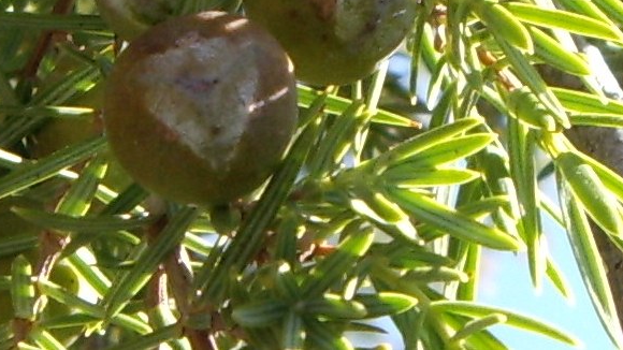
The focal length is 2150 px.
Prompt: Range to the ripening juniper cone at pixel 202,108?
[A] 117 millimeters
[B] 224 millimeters
Response: A

Prompt: Tell me the distance from the camera to the brown twig at pixel 182,290.
[A] 181 millimeters
[B] 374 millimeters
[C] 126 millimeters
[D] 260 millimeters
Response: C

Prompt: What distance is the spot at pixel 577,198 from the camera at?
[A] 214 millimeters
[B] 354 millimeters
[C] 130 millimeters
Response: C

